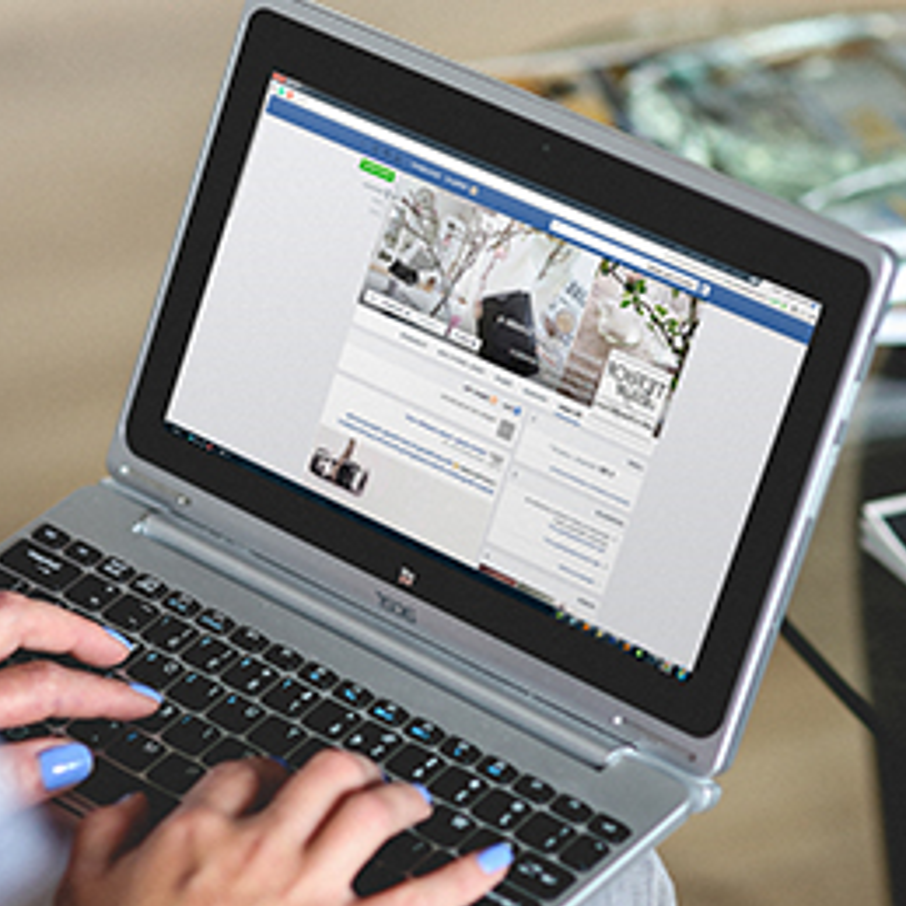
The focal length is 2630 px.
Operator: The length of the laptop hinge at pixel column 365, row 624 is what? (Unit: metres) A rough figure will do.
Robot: 0.19
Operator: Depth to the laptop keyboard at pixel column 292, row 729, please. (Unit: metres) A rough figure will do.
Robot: 0.93
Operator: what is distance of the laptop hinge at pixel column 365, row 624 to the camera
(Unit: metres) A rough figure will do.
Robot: 0.97
